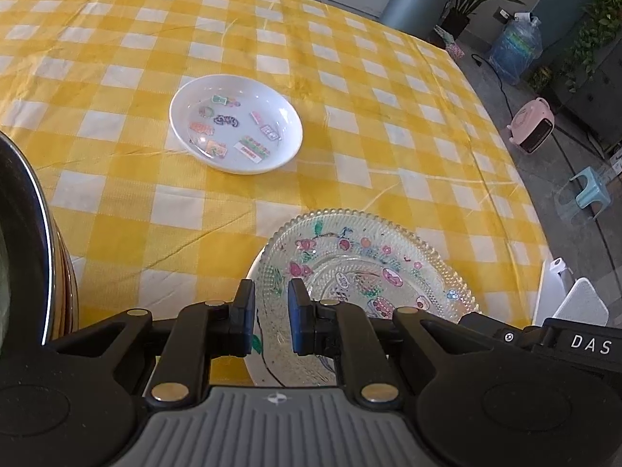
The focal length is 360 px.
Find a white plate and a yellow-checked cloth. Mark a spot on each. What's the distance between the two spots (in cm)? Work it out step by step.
White plate: at (238, 125), depth ≈ 25.8 cm
Yellow-checked cloth: at (73, 56), depth ≈ 25.1 cm
Gap in the image plane ≈ 16.0 cm
Depth gap = 25.8 - 25.1 = 0.7 cm
Straight-line distance = sqrt(gap in the image plane^2 + depth gap^2) = sqrt(16.0^2 + 0.7^2) = 16.0 cm
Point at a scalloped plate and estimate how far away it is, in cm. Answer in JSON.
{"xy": [358, 258], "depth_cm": 21.6}
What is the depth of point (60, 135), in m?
0.208
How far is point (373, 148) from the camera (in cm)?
29.9
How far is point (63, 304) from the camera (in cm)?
8.7
